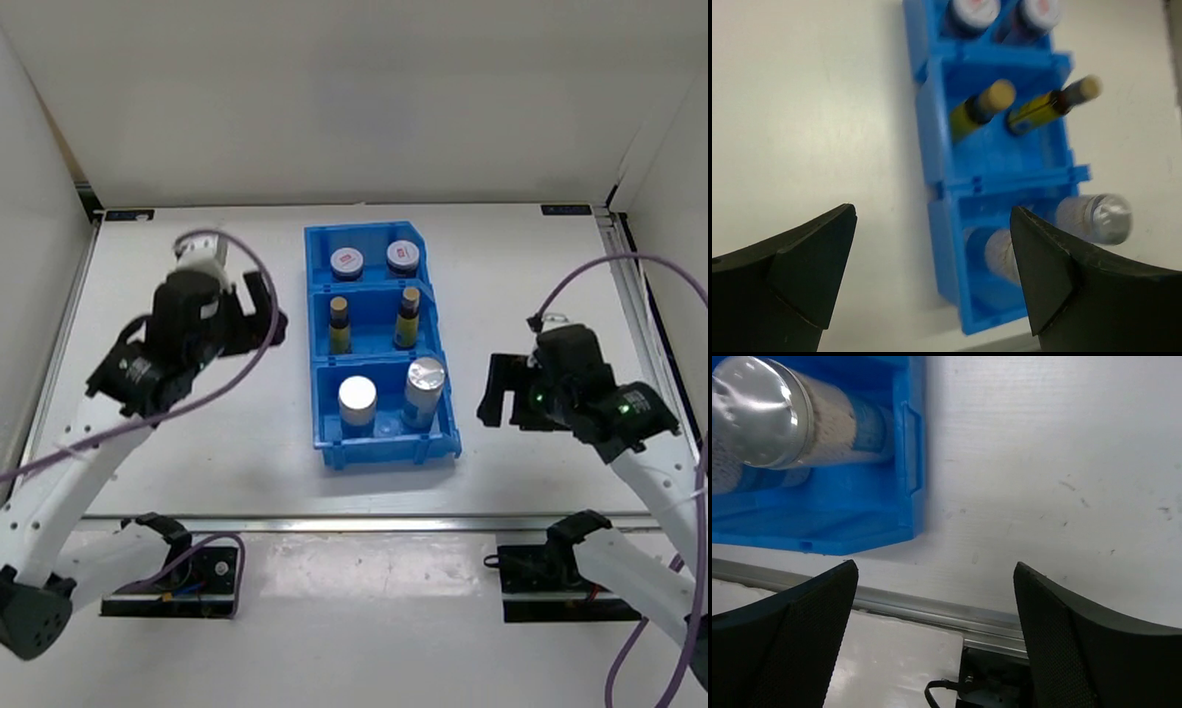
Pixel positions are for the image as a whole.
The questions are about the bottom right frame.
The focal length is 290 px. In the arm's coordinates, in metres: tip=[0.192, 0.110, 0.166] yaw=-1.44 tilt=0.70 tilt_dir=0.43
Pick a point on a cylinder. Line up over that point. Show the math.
Cylinder: at (785, 407)
Where the gripper would land: (979, 520)
Gap right in the image: about -0.080 m
Gap up in the image: about 0.081 m
Image right, in the arm's axes = (cos(yaw), sin(yaw)) = (cos(-1.44), sin(-1.44)) = (0.130, -0.991)
Image up, in the arm's axes = (-sin(yaw), cos(yaw)) = (0.991, 0.130)
Move = gap right * image right + gap up * image up = -0.080 * (0.130, -0.991) + 0.081 * (0.991, 0.130) = (0.070, 0.090) m
New position = tip + move = (0.192, 0.110) + (0.070, 0.090) = (0.262, 0.200) m
Distance to move = sqrt(0.070^2 + 0.090^2) = 0.114 m
Already lined up (within 0.02 m)? 0.114 >= 0.02, so no
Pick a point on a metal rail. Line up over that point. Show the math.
Metal rail: at (932, 609)
Where the gripper would land: (979, 520)
Gap right in the image: about -0.053 m
Gap up in the image: about -0.108 m
Image right, in the arm's axes = (cos(yaw), sin(yaw)) = (cos(-1.44), sin(-1.44)) = (0.130, -0.991)
Image up, in the arm's axes = (-sin(yaw), cos(yaw)) = (0.991, 0.130)
Move = gap right * image right + gap up * image up = -0.053 * (0.130, -0.991) + (-0.108) * (0.991, 0.130) = (-0.114, 0.038) m
New position = tip + move = (0.192, 0.110) + (-0.114, 0.038) = (0.078, 0.148) m
Distance to move = sqrt((-0.114)^2 + 0.038^2) = 0.120 m
Already lined up (within 0.02 m)? 0.120 >= 0.02, so no
